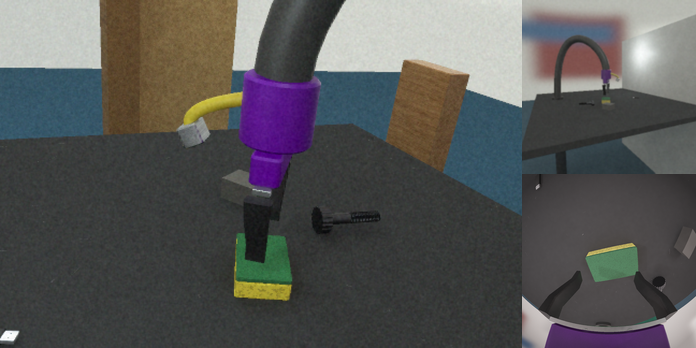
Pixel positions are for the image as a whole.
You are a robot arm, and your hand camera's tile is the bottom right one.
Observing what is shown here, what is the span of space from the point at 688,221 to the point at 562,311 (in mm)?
625

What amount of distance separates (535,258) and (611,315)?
374mm

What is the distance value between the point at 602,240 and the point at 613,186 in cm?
11.1

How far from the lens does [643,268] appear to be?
0.185m

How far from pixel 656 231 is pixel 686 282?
30.3 centimetres

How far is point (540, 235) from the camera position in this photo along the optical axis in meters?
0.139

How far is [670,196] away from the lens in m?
0.100

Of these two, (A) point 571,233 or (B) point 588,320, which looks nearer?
(A) point 571,233

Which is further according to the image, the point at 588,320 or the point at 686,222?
the point at 588,320

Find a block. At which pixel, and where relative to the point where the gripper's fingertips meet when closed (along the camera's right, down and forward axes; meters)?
(686, 242), offset (0.176, -0.067, -0.005)

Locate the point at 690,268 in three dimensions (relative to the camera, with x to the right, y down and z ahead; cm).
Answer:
(30.6, 2.9, 19.3)

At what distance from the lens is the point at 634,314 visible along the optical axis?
31.3 cm

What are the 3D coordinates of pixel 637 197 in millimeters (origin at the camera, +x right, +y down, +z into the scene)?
(53, -118, 112)

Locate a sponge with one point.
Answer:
[613,262]

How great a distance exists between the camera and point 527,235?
133mm

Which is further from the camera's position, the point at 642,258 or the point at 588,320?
the point at 588,320

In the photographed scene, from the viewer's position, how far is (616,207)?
12.3 cm

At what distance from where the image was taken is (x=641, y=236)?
0.148 m

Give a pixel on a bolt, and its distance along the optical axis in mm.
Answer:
[659, 282], 179 mm

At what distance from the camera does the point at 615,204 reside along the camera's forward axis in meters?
0.120
